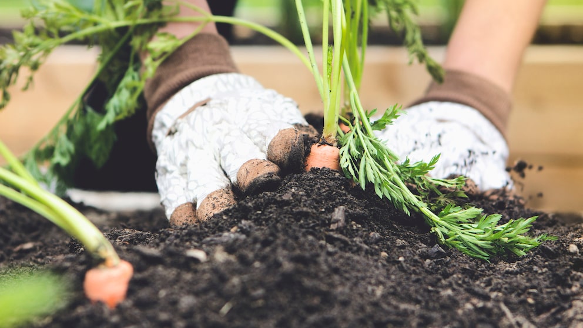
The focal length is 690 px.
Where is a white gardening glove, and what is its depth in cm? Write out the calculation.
Pixel: (224, 144)
Endpoints: (158, 186), (292, 100)
Size in the image = √((292 - 158)² + (186 - 100)²) = 159 px
Actual size ≈ 10.3 cm
Depth = focal length · actual size / size in the image = 690 · 10.3 / 159 = 44.7 cm
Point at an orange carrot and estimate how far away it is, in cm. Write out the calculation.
Pixel: (108, 283)
Endpoints: (86, 295), (133, 270)
Size in the image = √((133 - 86)² + (295 - 270)²) = 53 px
Actual size ≈ 2.6 cm
Depth = focal length · actual size / size in the image = 690 · 2.6 / 53 = 33.8 cm
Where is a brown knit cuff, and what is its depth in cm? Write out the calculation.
Pixel: (186, 71)
Endpoints: (146, 112), (224, 39)
Size in the image = √((224 - 146)² + (112 - 39)²) = 107 px
Actual size ≈ 8.0 cm
Depth = focal length · actual size / size in the image = 690 · 8.0 / 107 = 51.6 cm
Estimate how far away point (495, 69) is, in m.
0.570
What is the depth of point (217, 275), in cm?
33.3
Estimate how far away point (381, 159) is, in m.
0.405
